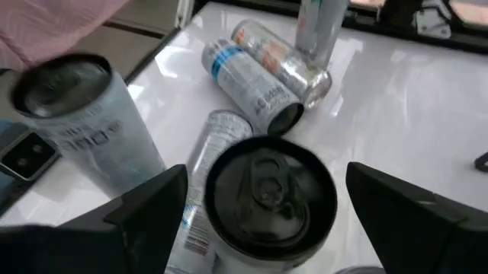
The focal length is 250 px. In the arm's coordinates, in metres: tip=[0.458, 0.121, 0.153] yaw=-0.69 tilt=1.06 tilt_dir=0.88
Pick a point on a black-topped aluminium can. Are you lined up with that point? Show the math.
Black-topped aluminium can: at (73, 103)
Where the gripper would land if it went straight down: (267, 177)
Offset right in the image ≈ -0.102 m
Offset up in the image ≈ 0.042 m
Image right, in the arm's axes = (cos(yaw), sin(yaw)) = (cos(-0.69), sin(-0.69)) = (0.771, -0.637)
Image up, in the arm's axes = (-sin(yaw), cos(yaw)) = (0.637, 0.771)
Move = offset right * image right + offset up * image up = -0.102 * (0.771, -0.637) + 0.042 * (0.637, 0.771) = (-0.052, 0.097) m
New position = tip + move = (0.458, 0.121) + (-0.052, 0.097) = (0.406, 0.218) m
Distance to move = sqrt((-0.052)^2 + 0.097^2) = 0.110 m
Lined up (within 0.02 m)? 0.110 >= 0.02, so no
